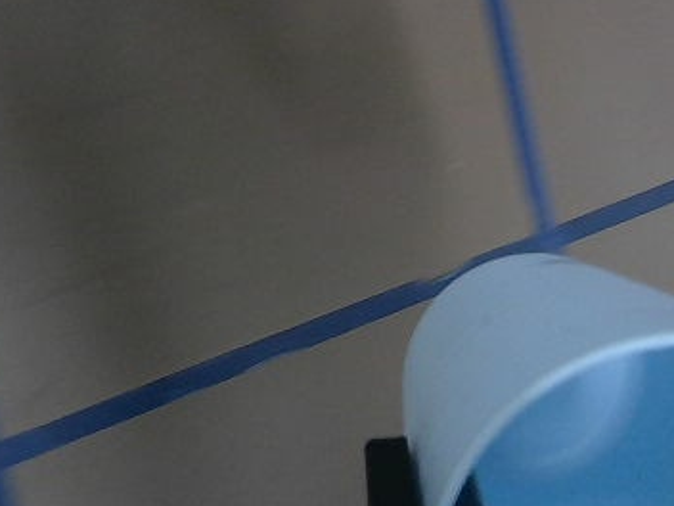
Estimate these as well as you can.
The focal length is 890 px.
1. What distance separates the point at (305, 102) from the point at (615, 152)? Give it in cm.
15.3 cm
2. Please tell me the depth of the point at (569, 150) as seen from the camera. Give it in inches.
15.8 in
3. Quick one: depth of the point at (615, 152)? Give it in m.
0.410 m
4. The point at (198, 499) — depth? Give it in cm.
35.8 cm
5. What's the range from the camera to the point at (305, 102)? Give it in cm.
35.8 cm
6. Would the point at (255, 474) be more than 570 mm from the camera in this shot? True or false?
false
